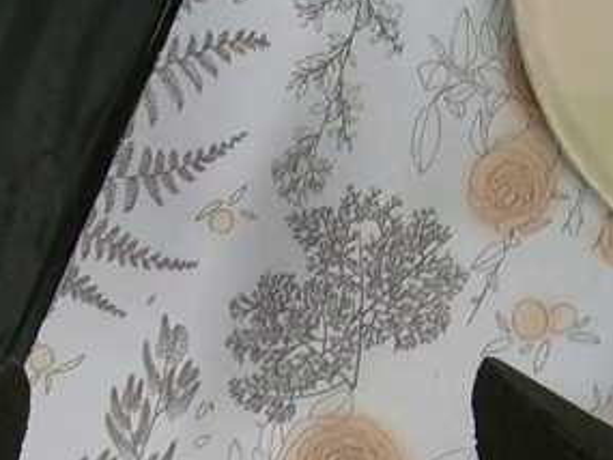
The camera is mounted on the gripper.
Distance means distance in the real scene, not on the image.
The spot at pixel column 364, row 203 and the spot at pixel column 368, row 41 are 4.9 cm apart.
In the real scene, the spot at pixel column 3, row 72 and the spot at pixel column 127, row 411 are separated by 11.4 cm, point to point.
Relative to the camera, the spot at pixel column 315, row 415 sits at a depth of 27.1 cm.
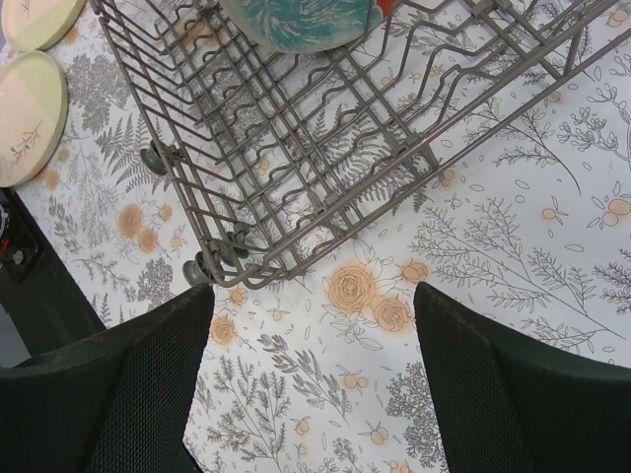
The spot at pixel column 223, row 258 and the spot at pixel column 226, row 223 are 8.6 cm apart.
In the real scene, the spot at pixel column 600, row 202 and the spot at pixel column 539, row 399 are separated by 26.5 cm, point to point.
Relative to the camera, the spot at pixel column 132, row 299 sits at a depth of 44.3 cm.
